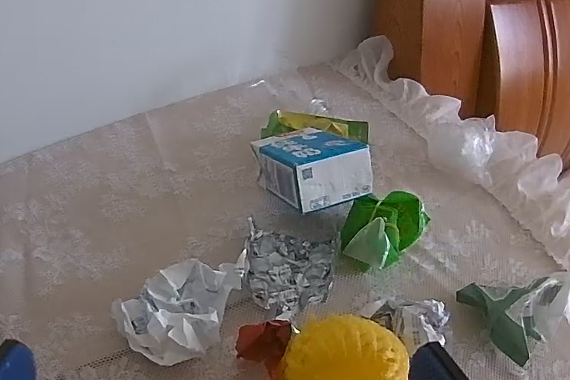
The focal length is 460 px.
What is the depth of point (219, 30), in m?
0.505
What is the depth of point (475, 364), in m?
0.288
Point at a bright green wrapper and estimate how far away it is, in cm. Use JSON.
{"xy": [383, 223], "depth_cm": 29.6}
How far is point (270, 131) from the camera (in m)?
0.443
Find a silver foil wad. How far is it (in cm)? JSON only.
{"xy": [290, 267], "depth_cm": 35.5}
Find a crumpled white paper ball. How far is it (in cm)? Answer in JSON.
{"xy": [171, 312], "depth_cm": 28.2}
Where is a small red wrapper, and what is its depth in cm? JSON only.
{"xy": [264, 341], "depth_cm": 29.4}
